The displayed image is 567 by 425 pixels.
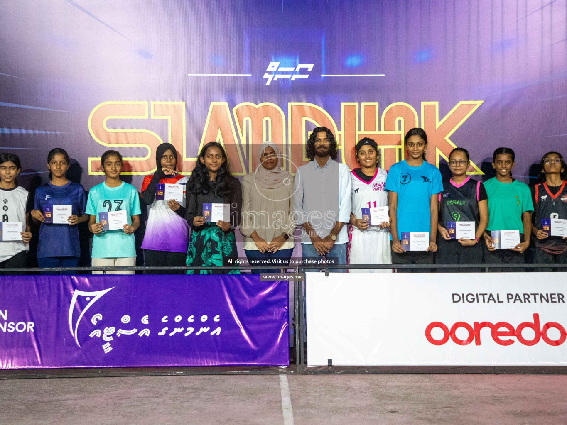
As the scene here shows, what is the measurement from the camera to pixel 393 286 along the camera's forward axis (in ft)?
16.2

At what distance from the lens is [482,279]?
4963 mm

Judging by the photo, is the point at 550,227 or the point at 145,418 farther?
the point at 550,227

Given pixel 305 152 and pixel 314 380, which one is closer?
pixel 314 380

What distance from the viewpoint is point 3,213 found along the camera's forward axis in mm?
5998

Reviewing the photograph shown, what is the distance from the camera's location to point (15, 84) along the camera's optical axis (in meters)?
6.41

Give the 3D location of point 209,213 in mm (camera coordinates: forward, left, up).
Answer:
(5695, 819, -16)

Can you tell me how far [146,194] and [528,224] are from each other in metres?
4.60

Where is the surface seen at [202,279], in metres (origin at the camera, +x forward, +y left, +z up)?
(4.99, 0.78, -0.66)

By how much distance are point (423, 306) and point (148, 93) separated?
4.18 meters

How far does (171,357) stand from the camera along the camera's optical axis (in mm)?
4908

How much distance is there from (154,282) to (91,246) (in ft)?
6.40

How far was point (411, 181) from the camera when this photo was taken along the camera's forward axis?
593 cm

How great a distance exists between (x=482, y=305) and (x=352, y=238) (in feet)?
5.43

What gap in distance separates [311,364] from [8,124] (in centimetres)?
475

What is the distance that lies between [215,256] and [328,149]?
71.7 inches

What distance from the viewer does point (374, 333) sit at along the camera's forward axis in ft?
16.1

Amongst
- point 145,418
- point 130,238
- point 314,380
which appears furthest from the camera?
point 130,238

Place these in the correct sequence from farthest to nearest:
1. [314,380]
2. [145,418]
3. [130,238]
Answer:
[130,238]
[314,380]
[145,418]

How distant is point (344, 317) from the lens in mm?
4917

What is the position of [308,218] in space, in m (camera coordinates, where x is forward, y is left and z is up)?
(5.95, -0.29, -0.06)

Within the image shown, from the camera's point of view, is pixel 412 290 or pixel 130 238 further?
pixel 130 238

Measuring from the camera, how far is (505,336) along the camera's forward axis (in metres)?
4.89
